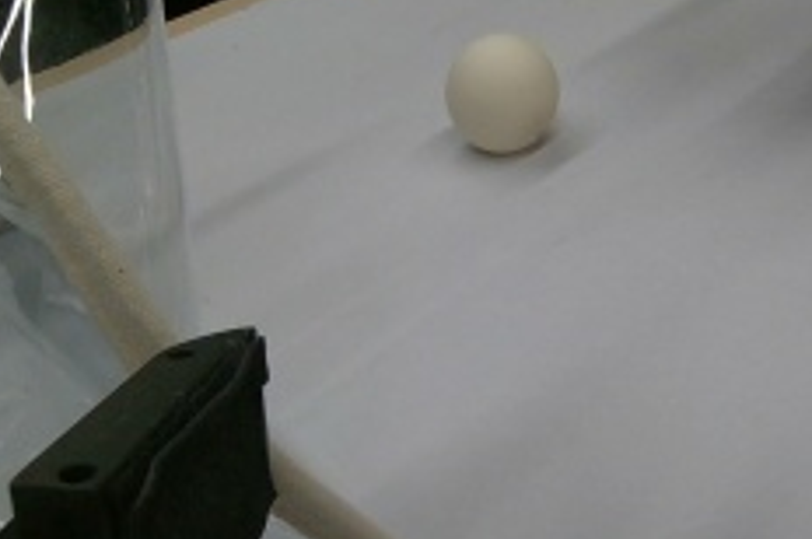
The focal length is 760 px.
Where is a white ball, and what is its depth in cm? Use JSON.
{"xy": [502, 78], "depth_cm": 25.5}
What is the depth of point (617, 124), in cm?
28.7
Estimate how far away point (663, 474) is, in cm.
17.1
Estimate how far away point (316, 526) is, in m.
0.136
